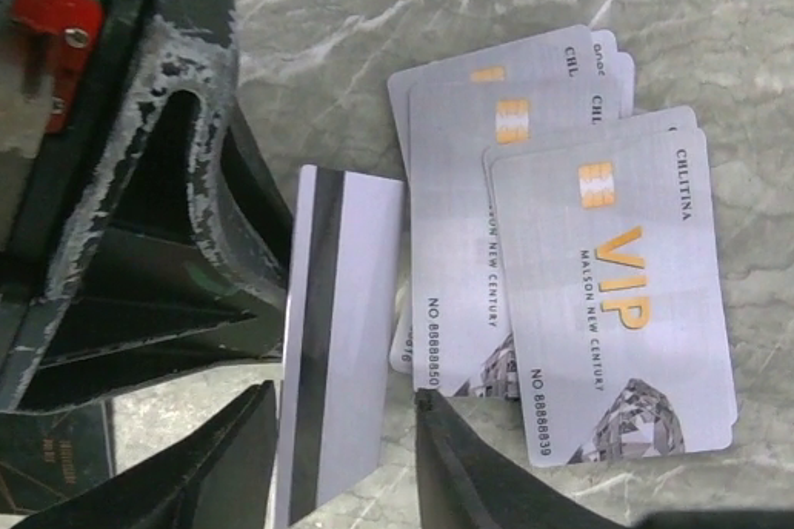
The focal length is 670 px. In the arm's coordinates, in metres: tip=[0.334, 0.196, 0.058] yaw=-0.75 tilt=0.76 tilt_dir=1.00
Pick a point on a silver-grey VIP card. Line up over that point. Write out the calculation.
Silver-grey VIP card: pixel (600, 202)
Where the gripper would land: (372, 360)
Offset right in the image ≈ 0.061 m
Offset up in the image ≈ 0.045 m
Image right, in the arm's axes = (cos(yaw), sin(yaw)) = (cos(-0.75), sin(-0.75)) = (0.732, -0.682)
Image up, in the arm's axes = (-sin(yaw), cos(yaw)) = (0.682, 0.732)
Move = offset right × image right + offset up × image up = 0.061 × (0.732, -0.682) + 0.045 × (0.682, 0.732) = (0.075, -0.009) m
Goal = tip + move = (0.334, 0.196) + (0.075, -0.009) = (0.409, 0.187) m
Length of the move = √(0.075² + (-0.009)²) = 0.076 m
Lined up before moving (within 0.02 m)? 0.076 ≥ 0.02, so no
